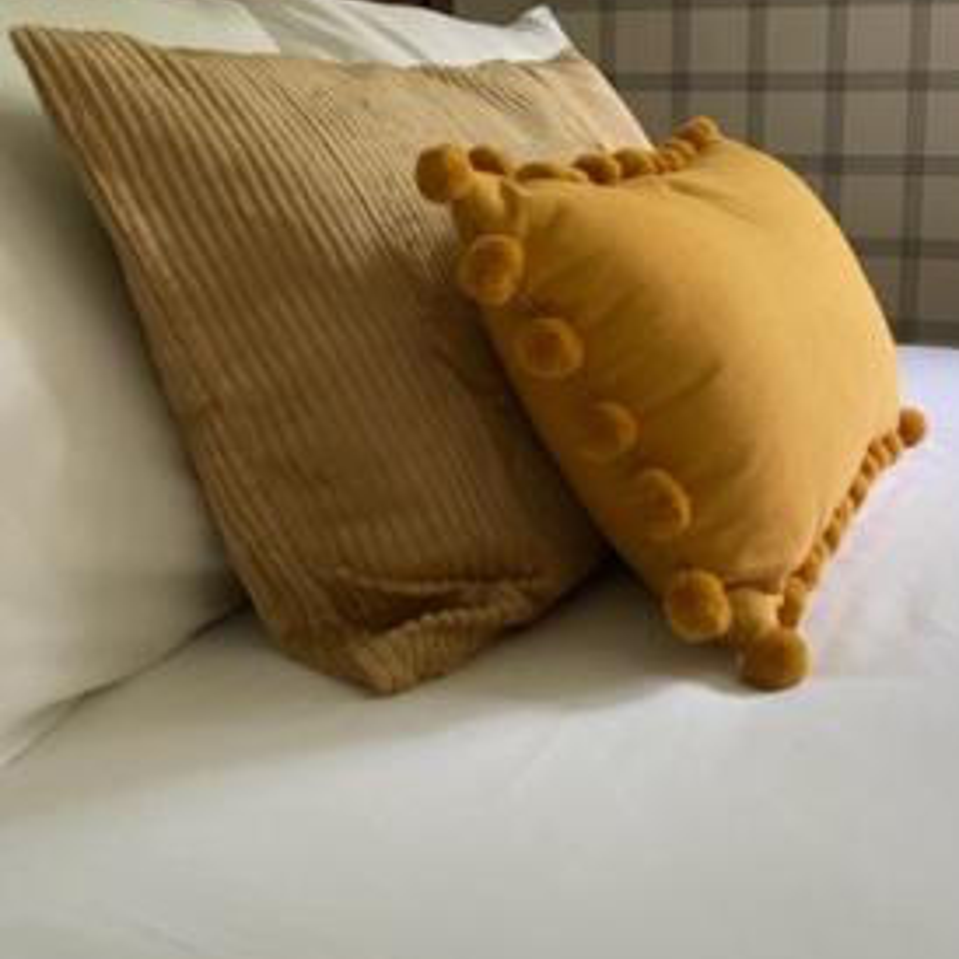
Roughly how much farther back than the mustard yellow cushion at pixel (691, 365) is the white pillow at pixel (386, 26)? A rough figure will do. Compared with the mustard yellow cushion at pixel (691, 365), the white pillow at pixel (386, 26) is farther from the lens by 474mm.
From the camera's point of view, is the point at (568, 533) or the point at (943, 929) farther away? Looking at the point at (943, 929) and the point at (568, 533), the one further back is the point at (568, 533).
Where along the depth axis is the tan corduroy pillow at pixel (330, 330), counting from the camera? A rough figure will do. In this image, the depth of the tan corduroy pillow at pixel (330, 330) is roughly 970mm.
Compute the depth of the point at (484, 229) in camera coordinates. A rough figure will do. From the look of it, the point at (484, 229) is 970mm from the camera.
Distance of the tan corduroy pillow at pixel (330, 330) relative to the white pillow at pixel (386, 26)? A rough figure will do. The white pillow at pixel (386, 26) and the tan corduroy pillow at pixel (330, 330) are 556mm apart.
Tell me the distance from the viewpoint to the point at (645, 383). A rough figure will do. From the lens, the point at (645, 383) is about 974mm away.
How much is the distance from the mustard yellow cushion at pixel (691, 365) to the point at (484, 229)? A rough figure will do. In the real scene, the mustard yellow cushion at pixel (691, 365) and the point at (484, 229) are separated by 150mm, point to point.
